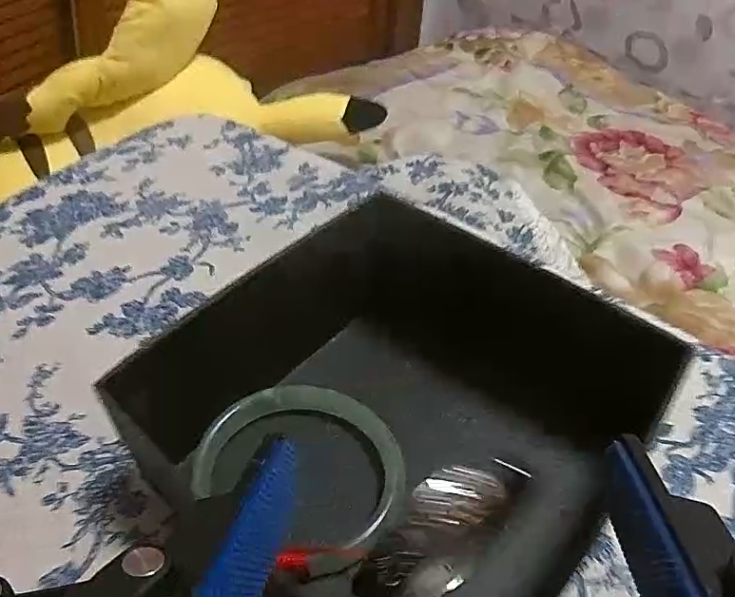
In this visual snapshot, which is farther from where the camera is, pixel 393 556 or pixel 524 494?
pixel 524 494

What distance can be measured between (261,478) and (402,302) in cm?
13.7

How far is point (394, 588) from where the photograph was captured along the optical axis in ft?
0.503

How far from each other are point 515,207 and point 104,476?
66.7 cm

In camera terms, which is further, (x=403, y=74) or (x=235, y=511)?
(x=403, y=74)

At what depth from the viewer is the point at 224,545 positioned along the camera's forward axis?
8.5 cm

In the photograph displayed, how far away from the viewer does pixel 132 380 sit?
6.30 inches

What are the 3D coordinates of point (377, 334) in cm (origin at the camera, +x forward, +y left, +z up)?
(24.0, -0.4, -1.5)

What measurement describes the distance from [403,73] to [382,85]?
0.297 ft

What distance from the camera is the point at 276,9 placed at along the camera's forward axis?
1.015 meters

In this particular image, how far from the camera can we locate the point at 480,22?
6.809 ft

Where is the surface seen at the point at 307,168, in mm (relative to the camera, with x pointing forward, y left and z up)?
(344, 37, 77)

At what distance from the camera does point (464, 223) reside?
2.176ft

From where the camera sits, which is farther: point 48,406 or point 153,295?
point 153,295

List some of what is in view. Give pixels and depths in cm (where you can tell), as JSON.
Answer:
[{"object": "green bangle", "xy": [293, 402]}, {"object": "silver cuff", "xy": [454, 494]}, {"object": "black box", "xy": [540, 314], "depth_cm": 19.3}]

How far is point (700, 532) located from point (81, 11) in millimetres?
923

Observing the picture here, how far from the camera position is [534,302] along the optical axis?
19.3cm

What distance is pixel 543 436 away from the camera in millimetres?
204
